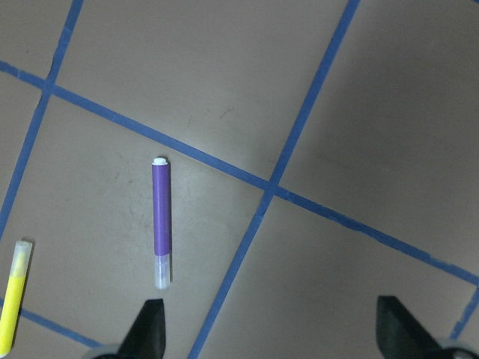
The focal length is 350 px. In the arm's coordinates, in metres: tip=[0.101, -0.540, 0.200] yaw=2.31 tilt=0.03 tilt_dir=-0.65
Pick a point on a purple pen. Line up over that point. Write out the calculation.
Purple pen: pixel (160, 166)
Spot straight below the gripper: (259, 214)
Error right in the image ≈ -0.097 m
Error up in the image ≈ 0.053 m
Image right, in the arm's axes = (cos(yaw), sin(yaw)) = (cos(2.31), sin(2.31)) = (-0.674, 0.739)
Image up, in the arm's axes = (-sin(yaw), cos(yaw)) = (-0.739, -0.674)
Move = error right · image right + error up · image up = -0.097 · (-0.674, 0.739) + 0.053 · (-0.739, -0.674) = (0.026, -0.107) m
New position = tip + move = (0.101, -0.540) + (0.026, -0.107) = (0.127, -0.647) m
Length of the move = √(0.026² + (-0.107)²) = 0.110 m
Already lined up (within 0.02 m)? 0.110 ≥ 0.02, so no
